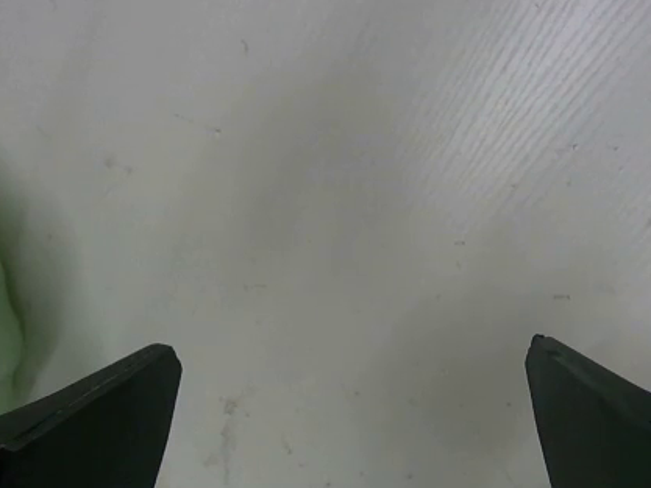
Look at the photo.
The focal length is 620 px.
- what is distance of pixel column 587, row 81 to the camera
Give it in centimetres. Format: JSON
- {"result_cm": 19.9}
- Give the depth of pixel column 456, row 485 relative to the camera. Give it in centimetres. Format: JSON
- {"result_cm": 23.8}
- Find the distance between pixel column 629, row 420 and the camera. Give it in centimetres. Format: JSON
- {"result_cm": 8.6}
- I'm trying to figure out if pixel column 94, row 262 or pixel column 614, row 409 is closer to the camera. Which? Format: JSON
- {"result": "pixel column 614, row 409"}
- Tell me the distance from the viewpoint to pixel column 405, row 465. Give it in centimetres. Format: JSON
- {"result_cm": 24.8}
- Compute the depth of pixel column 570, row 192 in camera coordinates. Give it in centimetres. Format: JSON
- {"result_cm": 20.5}
